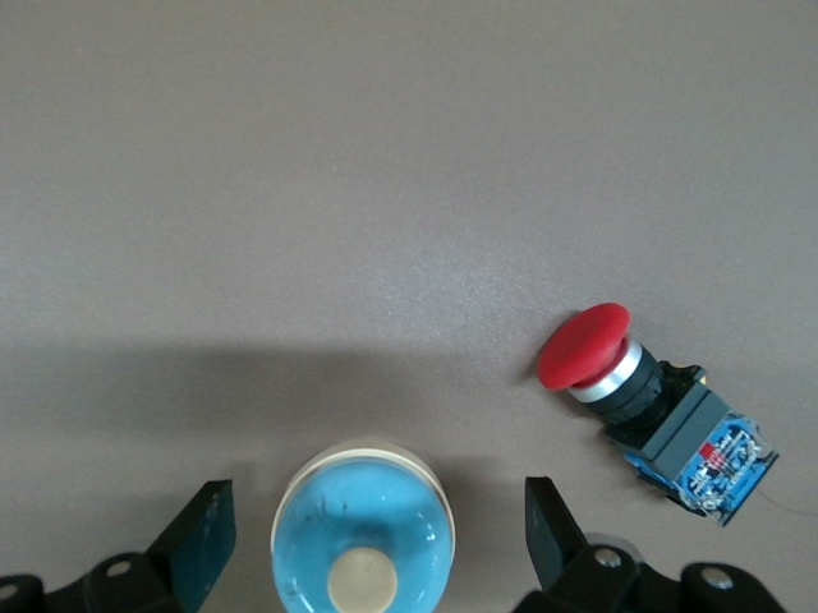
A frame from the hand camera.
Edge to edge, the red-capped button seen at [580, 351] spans 3.6 centimetres.
